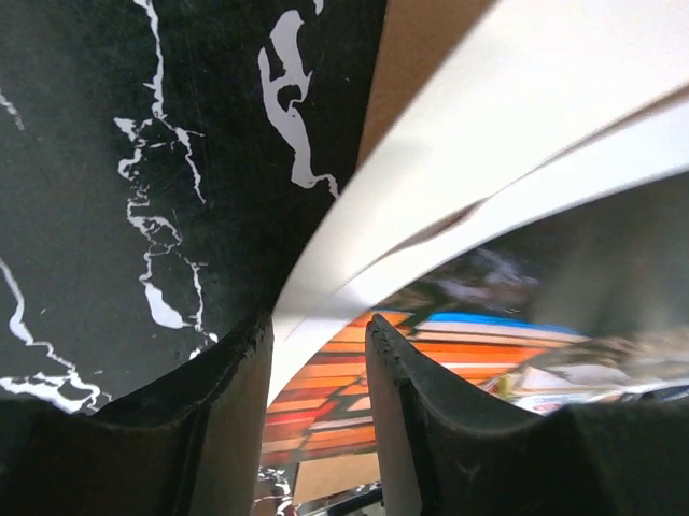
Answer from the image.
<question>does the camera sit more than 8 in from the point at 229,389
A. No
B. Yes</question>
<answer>A.</answer>
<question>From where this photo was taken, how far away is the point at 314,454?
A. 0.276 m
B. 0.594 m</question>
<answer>A.</answer>
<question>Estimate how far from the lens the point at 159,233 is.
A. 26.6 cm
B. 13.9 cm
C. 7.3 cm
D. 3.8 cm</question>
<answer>B.</answer>
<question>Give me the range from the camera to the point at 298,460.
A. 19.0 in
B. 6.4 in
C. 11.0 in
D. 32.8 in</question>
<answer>C.</answer>
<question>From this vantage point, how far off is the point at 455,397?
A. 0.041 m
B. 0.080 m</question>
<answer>B.</answer>
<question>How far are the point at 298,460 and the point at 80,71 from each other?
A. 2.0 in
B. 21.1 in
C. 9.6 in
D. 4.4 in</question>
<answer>C.</answer>
